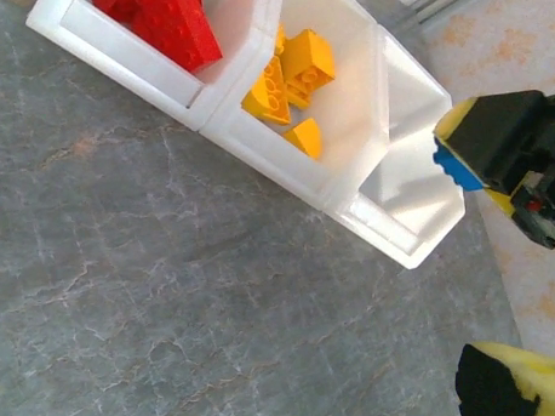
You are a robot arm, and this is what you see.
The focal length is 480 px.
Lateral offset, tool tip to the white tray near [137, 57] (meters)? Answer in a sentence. Centering the tool tip on the white tray near [137, 57] calls for a sideways translation of 0.050m left.
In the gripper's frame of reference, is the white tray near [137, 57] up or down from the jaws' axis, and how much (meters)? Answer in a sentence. The gripper's vertical error to the white tray near [137, 57], expressed in its own frame, is 0.021m up.
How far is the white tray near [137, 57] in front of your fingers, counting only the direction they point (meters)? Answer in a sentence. The white tray near [137, 57] lies ahead of the gripper tips, along the gripper axis, by 0.220m.
